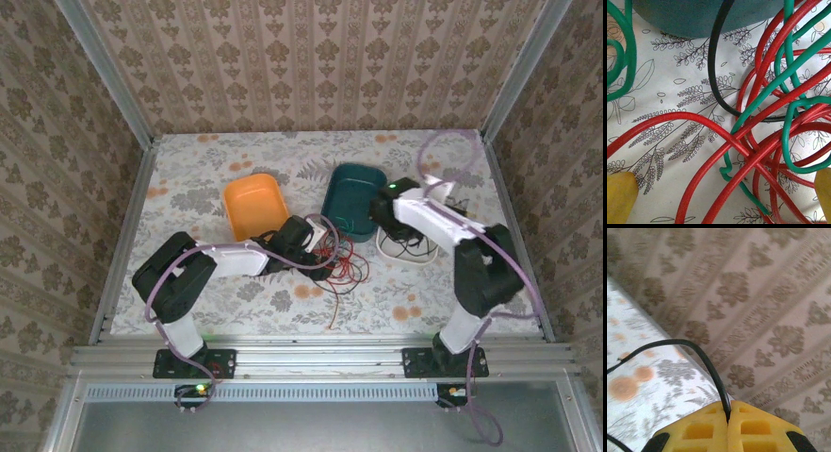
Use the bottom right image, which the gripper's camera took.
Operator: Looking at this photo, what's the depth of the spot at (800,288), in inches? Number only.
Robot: 11.8
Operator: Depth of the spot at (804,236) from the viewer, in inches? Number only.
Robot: 10.6
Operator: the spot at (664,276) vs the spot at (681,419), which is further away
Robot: spot at (664,276)
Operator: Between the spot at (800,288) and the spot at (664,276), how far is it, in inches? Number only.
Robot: 10.9
